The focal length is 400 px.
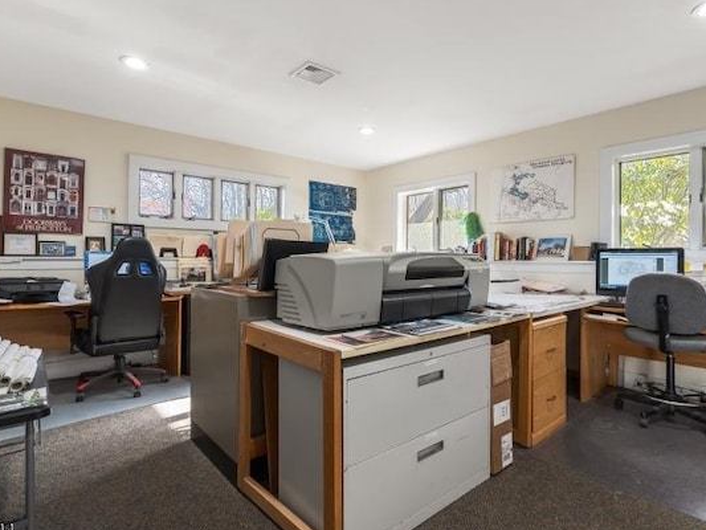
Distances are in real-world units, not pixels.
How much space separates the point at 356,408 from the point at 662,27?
2576mm

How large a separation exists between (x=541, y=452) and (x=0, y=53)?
13.3 feet

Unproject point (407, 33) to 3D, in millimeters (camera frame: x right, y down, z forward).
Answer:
(316, -1332, 2240)

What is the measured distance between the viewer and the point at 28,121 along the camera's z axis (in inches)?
133

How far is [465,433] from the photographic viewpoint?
1.72m

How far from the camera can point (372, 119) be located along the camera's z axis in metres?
3.63

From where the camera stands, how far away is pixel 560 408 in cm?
243

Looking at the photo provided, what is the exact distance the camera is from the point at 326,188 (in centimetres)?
528

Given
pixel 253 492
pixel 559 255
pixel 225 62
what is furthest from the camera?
pixel 559 255

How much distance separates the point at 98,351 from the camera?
2.92 m

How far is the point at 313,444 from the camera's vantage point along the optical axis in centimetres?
142

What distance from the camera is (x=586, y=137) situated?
11.2ft

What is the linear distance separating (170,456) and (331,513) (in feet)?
4.08

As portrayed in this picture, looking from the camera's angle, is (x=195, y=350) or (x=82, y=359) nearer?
(x=195, y=350)

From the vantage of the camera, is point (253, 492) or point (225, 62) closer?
point (253, 492)

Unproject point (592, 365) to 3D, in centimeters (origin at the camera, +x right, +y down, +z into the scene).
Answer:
(185, 77, 299)

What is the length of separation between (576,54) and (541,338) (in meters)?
1.78

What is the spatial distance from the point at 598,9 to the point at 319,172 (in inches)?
145

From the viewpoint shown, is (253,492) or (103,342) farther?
(103,342)

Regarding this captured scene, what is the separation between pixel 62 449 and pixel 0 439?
430mm

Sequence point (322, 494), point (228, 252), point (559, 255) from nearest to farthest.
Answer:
point (322, 494), point (228, 252), point (559, 255)

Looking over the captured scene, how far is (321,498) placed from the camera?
1.40 m

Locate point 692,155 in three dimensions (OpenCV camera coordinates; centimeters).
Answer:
(257, -83, 289)
